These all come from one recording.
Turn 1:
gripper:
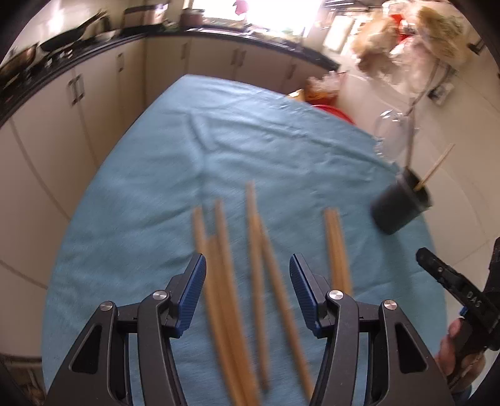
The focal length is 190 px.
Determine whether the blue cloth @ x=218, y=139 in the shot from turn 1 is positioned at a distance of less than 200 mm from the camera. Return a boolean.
False
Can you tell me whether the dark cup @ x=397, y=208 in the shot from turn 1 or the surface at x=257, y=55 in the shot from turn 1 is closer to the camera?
The dark cup @ x=397, y=208 in the shot from turn 1.
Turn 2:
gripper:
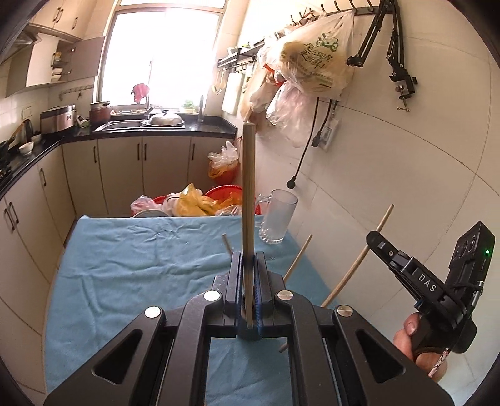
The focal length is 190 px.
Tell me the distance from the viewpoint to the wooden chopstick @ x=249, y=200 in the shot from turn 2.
About 105 mm.
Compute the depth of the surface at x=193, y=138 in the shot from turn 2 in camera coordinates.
About 1316 mm.
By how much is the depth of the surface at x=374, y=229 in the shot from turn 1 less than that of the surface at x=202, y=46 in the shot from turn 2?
1067 mm.
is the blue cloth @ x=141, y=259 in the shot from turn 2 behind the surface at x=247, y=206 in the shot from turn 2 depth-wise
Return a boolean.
True
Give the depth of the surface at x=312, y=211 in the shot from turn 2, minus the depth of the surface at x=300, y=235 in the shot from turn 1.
473 mm.
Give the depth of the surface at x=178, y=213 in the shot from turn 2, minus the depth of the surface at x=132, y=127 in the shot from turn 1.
603 mm.
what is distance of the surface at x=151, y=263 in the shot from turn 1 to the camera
About 159 mm.
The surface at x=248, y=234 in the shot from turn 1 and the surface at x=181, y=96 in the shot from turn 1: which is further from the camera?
The surface at x=181, y=96 in the shot from turn 1.
